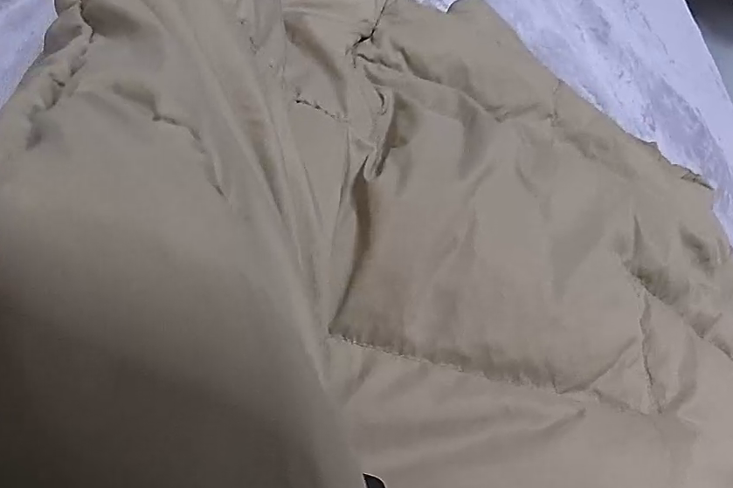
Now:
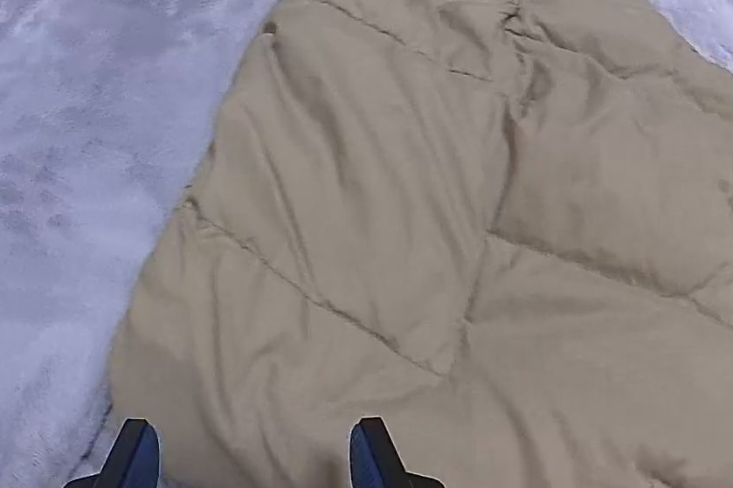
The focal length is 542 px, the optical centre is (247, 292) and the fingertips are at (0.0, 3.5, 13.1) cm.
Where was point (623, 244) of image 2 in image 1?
[510, 332]
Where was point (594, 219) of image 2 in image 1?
[471, 304]
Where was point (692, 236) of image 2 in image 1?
[591, 311]
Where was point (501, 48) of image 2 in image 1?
[355, 77]
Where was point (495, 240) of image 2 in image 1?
[340, 343]
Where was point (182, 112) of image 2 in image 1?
out of view
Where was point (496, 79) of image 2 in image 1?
[350, 116]
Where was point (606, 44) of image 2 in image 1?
[478, 77]
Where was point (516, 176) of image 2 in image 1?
[370, 252]
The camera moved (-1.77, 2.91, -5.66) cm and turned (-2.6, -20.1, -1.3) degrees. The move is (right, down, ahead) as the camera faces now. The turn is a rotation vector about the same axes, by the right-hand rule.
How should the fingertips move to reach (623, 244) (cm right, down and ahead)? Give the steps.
In image 1: (510, 332)
Lens distortion: too large to triangulate
Depth by eye ≈ 17.6 cm
Right of the camera ≈ 14.9 cm
Down from the camera ≈ -1.9 cm
From the fingertips = (right, down, depth) − fingertips = (14.9, -1.9, 17.6) − (0.0, 3.5, 13.1) = (14.9, -5.4, 4.5) cm
Is that point where the fingertips would close? no
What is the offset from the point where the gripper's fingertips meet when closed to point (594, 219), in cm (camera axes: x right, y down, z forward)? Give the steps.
In image 1: (471, 304)
Lens distortion: too large to triangulate
Depth by eye ≈ 18.0 cm
Right of the camera ≈ 13.6 cm
Down from the camera ≈ -2.9 cm
From the fingertips = (right, down, depth) − fingertips = (13.6, -2.9, 18.0) − (0.0, 3.5, 13.1) = (13.6, -6.4, 4.9) cm
Is that point where the fingertips would close? no
